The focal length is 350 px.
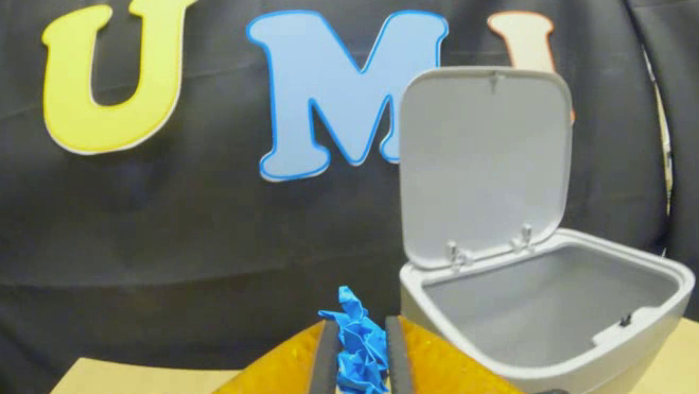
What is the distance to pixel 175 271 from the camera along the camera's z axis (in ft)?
1.721

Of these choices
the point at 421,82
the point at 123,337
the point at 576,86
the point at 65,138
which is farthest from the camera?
the point at 576,86

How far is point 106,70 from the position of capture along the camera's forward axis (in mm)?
450

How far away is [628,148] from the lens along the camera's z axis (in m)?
0.760

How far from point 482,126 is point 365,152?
0.984ft

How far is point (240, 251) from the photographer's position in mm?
547

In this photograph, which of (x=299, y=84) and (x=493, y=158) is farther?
(x=299, y=84)

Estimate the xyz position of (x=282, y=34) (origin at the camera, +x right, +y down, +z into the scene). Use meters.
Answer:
(-0.117, -0.314, 0.514)

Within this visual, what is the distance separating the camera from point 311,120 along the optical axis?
545mm

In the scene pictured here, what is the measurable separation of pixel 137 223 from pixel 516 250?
563 mm

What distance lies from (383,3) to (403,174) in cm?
48.4

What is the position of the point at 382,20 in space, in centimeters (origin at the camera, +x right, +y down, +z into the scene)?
(6.2, -37.6, 56.0)

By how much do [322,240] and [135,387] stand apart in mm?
479

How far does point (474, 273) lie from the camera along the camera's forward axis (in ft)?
1.020

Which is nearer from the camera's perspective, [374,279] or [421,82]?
[421,82]

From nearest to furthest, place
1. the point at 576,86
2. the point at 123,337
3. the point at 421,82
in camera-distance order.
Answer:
the point at 421,82
the point at 123,337
the point at 576,86

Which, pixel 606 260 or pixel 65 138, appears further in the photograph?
pixel 65 138

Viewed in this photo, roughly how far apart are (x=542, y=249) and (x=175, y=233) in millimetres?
535

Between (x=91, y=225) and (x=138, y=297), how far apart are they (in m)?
0.169

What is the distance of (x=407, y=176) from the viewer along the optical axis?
11.43 inches

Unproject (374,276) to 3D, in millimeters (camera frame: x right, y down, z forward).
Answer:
(46, 167, 608)

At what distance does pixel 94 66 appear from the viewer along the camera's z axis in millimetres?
441

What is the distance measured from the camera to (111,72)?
0.453 meters
